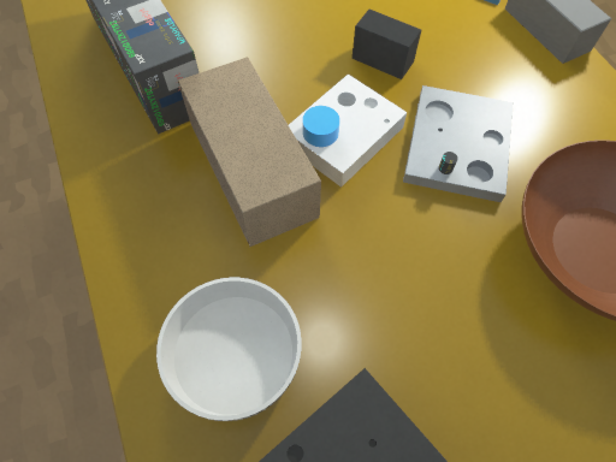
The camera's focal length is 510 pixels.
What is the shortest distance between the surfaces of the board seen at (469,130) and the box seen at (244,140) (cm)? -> 10.9
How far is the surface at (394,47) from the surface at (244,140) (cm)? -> 24.1
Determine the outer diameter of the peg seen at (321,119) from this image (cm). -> 4.2
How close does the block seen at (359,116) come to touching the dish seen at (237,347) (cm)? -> 15.6
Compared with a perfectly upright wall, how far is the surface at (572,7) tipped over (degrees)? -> 90
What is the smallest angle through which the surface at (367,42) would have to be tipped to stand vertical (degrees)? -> 0
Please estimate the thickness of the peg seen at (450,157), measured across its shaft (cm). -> 1.7
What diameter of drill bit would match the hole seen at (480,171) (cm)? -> 3.0
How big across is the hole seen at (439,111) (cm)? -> 3.4
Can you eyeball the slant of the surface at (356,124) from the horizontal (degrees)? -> 0
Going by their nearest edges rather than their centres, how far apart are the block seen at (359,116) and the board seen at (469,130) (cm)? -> 1.3
